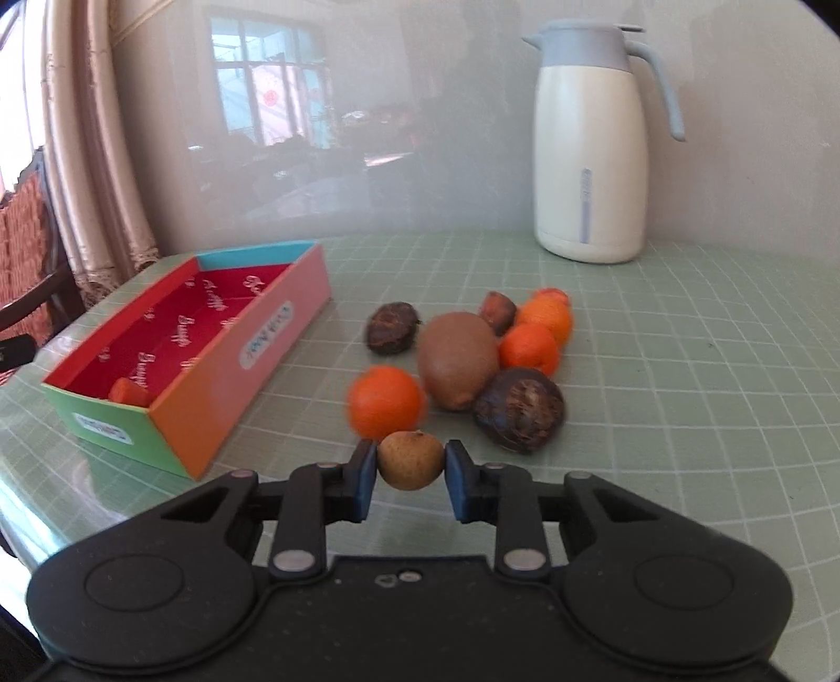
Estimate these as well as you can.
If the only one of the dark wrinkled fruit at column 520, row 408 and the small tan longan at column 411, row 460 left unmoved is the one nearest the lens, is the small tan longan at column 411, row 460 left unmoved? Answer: yes
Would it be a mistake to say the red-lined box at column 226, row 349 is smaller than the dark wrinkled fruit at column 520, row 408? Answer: yes
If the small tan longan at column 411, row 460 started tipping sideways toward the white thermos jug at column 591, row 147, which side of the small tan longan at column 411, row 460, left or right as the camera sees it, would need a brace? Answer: right
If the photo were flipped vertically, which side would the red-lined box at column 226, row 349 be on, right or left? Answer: left
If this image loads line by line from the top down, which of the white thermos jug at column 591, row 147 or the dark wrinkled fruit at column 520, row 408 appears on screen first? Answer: the white thermos jug
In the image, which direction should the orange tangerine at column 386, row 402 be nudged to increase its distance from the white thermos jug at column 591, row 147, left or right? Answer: left
